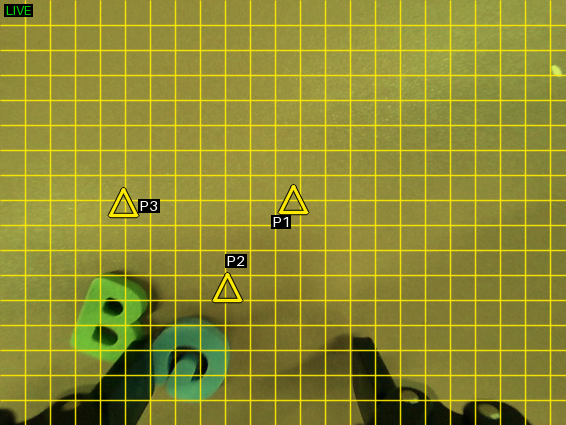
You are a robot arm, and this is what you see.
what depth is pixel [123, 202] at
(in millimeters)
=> Relative to the camera, pixel [123, 202] sits at a depth of 152 millimetres.
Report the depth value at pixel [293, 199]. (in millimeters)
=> The photo places pixel [293, 199] at a depth of 151 millimetres.
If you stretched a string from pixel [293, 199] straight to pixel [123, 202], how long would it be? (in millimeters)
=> The real-world distance between pixel [293, 199] and pixel [123, 202] is approximately 68 millimetres.
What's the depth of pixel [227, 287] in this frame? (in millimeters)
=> The scene depth at pixel [227, 287] is 154 millimetres.
